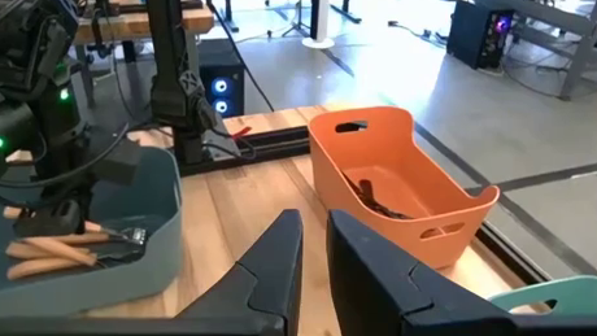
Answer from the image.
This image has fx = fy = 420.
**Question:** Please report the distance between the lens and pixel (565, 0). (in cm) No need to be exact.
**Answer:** The depth is 338 centimeters.

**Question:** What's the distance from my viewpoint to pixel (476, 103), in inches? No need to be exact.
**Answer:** The depth is 120 inches.

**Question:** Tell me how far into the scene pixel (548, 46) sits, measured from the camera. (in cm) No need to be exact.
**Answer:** Roughly 336 centimeters.

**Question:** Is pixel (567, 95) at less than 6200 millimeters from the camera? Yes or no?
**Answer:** Yes

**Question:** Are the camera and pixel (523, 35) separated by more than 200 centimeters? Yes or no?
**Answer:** Yes

